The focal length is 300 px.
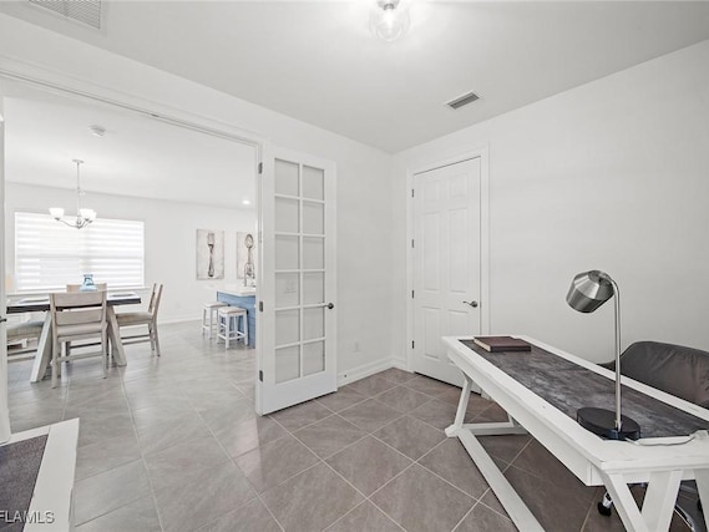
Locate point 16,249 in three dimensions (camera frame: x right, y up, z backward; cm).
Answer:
(-556, 27, -524)

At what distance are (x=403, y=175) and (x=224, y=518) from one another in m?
3.35

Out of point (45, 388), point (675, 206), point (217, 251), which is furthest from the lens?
point (217, 251)

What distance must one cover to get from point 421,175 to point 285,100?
1627mm

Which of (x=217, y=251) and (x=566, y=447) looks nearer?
(x=566, y=447)

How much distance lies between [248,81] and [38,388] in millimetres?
3681

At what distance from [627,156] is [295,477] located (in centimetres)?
302

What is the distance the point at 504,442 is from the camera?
2.09 metres

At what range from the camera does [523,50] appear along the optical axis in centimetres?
186

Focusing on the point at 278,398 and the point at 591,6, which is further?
the point at 278,398

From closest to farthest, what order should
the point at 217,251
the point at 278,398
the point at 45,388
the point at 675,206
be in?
the point at 675,206
the point at 278,398
the point at 45,388
the point at 217,251

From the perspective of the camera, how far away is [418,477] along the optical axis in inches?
70.6

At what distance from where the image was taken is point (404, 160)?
11.7 ft

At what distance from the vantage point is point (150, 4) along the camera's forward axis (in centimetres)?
161

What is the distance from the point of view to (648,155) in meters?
1.93

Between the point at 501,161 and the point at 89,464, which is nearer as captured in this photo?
the point at 89,464

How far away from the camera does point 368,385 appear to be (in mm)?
3159

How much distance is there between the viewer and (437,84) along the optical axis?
2.24 m

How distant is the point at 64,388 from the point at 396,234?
385 cm

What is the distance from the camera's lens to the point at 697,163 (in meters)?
1.77

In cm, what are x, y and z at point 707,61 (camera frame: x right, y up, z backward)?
(212, 122, -173)

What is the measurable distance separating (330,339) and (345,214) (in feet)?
4.26

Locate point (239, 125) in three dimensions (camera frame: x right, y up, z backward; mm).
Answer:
(-917, 1136, -2482)
